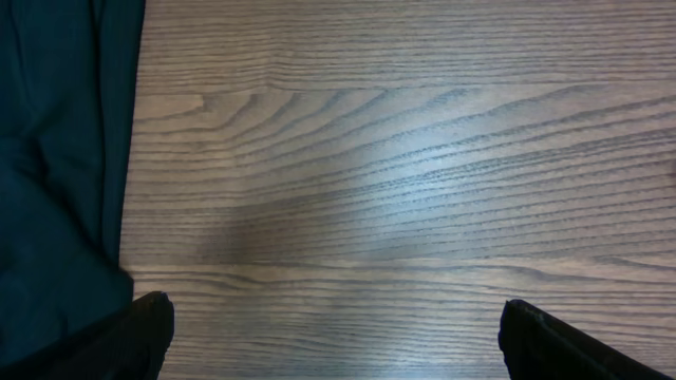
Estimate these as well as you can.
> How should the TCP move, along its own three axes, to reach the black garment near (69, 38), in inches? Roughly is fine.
7 inches to the left / 3 inches up / 7 inches forward
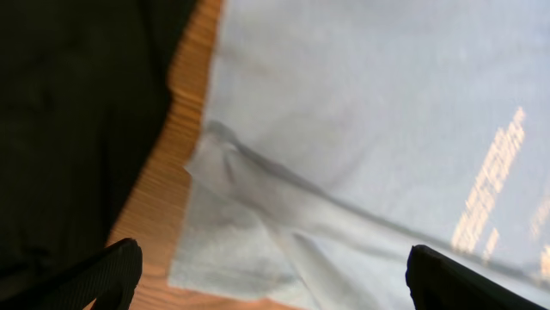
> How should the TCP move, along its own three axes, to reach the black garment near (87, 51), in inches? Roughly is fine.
5 inches to the left / 2 inches up / 6 inches forward
